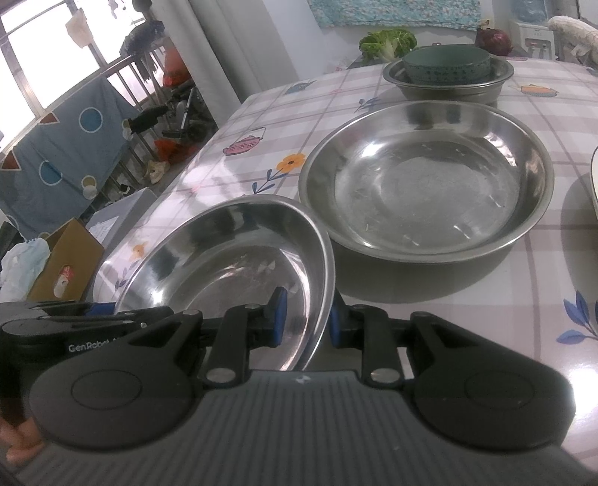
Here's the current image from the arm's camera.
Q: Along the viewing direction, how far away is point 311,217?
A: roughly 157 mm
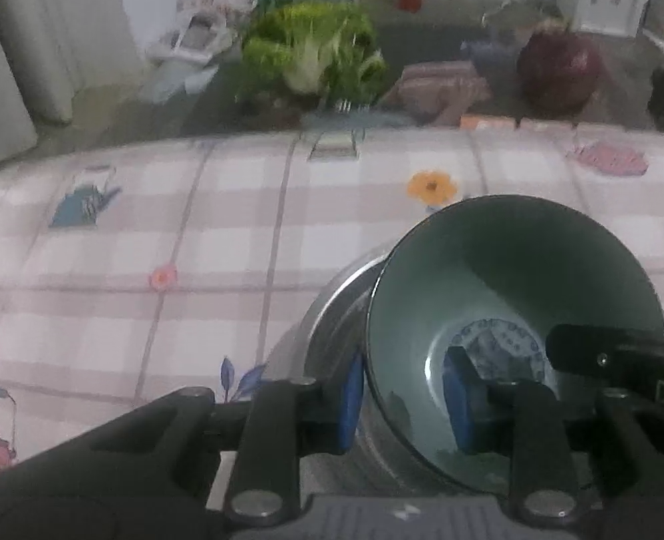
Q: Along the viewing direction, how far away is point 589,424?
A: roughly 85 mm
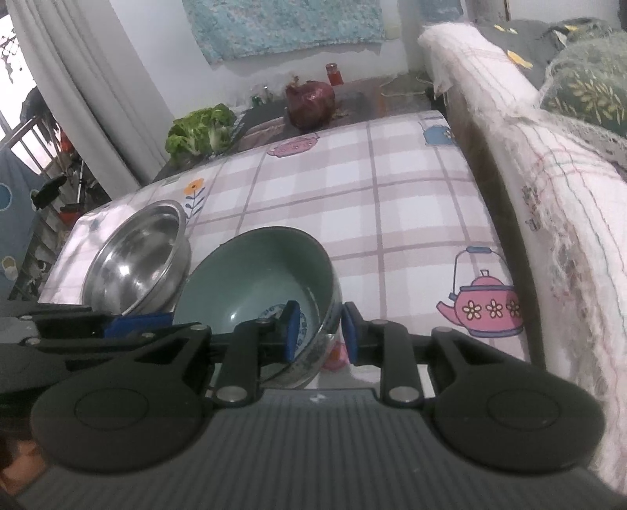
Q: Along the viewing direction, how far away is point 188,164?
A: roughly 619 mm
